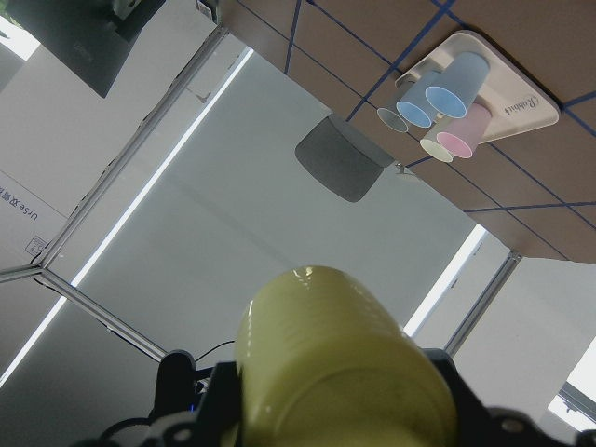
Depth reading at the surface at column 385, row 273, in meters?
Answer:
2.50 meters
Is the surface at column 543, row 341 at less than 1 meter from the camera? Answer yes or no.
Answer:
no
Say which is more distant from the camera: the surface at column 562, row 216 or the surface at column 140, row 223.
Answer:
the surface at column 140, row 223
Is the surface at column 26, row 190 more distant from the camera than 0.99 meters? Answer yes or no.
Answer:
yes
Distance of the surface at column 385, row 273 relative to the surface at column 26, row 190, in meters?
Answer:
2.02 meters
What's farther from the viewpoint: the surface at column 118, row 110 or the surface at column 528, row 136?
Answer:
the surface at column 118, row 110
